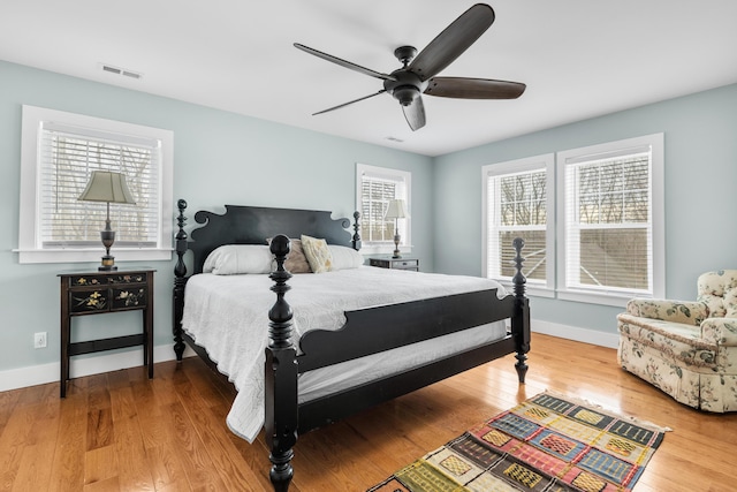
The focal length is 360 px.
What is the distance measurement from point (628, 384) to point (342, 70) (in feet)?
10.7

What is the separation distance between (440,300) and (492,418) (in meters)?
0.82

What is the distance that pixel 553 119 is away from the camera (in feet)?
12.8

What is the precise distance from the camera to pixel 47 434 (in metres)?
2.05

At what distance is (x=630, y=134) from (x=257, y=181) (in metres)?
3.86

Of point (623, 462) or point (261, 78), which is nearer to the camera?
point (623, 462)

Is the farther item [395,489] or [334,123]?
[334,123]

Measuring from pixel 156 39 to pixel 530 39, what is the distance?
2.46 m

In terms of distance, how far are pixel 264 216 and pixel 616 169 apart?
3.75m

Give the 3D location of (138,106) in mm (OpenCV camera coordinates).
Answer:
(-2031, -1232, 3182)

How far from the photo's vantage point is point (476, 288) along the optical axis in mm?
2502

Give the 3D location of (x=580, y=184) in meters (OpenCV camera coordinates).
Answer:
(2.39, -0.69, 4.05)

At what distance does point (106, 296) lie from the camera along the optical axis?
2.72 metres

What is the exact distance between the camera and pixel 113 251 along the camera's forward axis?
3.06 metres

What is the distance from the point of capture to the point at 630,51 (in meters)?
2.50

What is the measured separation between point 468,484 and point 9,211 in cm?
356

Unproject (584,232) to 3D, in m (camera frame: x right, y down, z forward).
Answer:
(2.43, -0.16, 4.05)

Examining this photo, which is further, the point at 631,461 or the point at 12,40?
the point at 12,40

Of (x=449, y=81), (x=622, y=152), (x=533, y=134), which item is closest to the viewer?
(x=449, y=81)

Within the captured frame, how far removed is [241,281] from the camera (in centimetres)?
270

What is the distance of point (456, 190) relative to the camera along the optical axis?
17.5 ft

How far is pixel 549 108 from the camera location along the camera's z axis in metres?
3.61

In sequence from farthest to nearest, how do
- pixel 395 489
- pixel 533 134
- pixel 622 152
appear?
1. pixel 533 134
2. pixel 622 152
3. pixel 395 489
